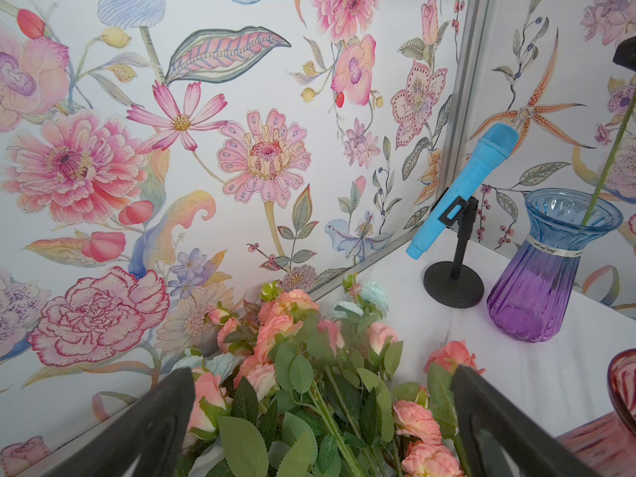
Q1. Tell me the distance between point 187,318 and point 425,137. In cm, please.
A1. 59.4 cm

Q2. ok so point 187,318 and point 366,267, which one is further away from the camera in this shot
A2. point 366,267

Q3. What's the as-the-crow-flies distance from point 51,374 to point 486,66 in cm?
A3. 88.9 cm

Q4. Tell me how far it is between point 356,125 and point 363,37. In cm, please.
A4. 12.2 cm

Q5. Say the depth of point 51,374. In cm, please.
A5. 36.3 cm

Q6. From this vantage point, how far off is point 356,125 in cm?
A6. 47.5 cm

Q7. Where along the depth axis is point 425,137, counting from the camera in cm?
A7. 60.5 cm

